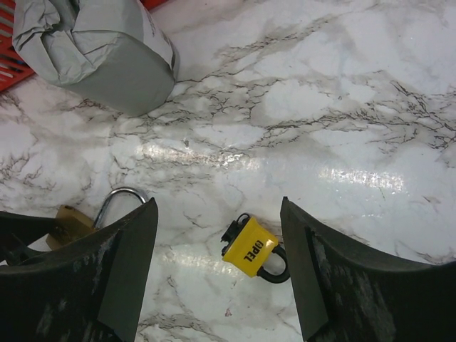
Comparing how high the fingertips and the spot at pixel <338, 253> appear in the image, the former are higher.
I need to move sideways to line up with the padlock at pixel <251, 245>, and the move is 2.6 cm to the right.
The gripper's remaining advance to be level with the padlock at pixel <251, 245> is 3.3 cm.
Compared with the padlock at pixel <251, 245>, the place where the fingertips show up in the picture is higher.
